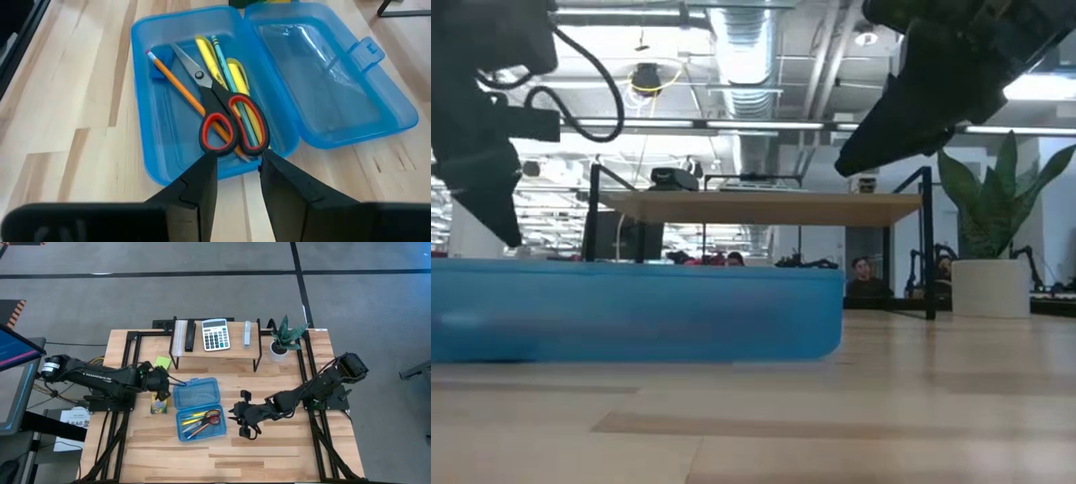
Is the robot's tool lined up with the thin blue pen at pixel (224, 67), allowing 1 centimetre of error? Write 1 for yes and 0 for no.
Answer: 0
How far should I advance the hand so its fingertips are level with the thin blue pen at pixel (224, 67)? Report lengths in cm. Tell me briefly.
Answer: Around 18.6 centimetres to go.
